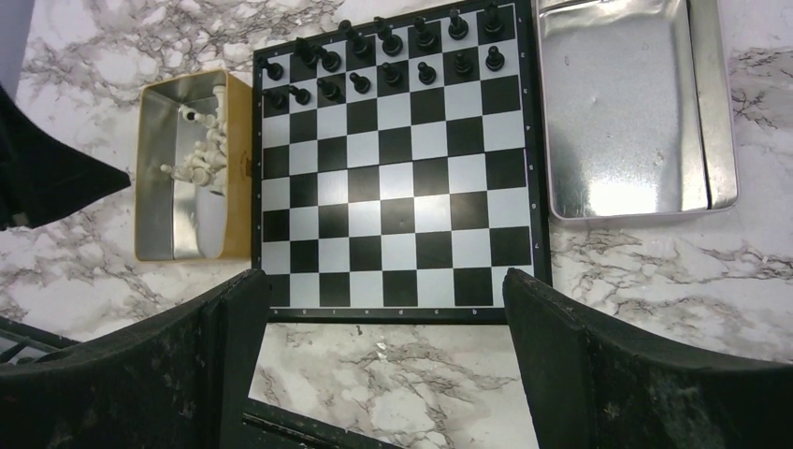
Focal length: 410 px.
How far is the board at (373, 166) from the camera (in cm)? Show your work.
True span ≈ 27.6 cm
Edge pixels: (254, 171), (543, 160)
Span in pixels = √((543 - 254)² + (171 - 160)²) = 289 px
Distance from the camera = focal length × true span / span in pixels = 410 × 27.6 / 289 = 39.2 cm
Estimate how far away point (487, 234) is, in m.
0.332
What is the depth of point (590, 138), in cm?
32.7
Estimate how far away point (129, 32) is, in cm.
51.4
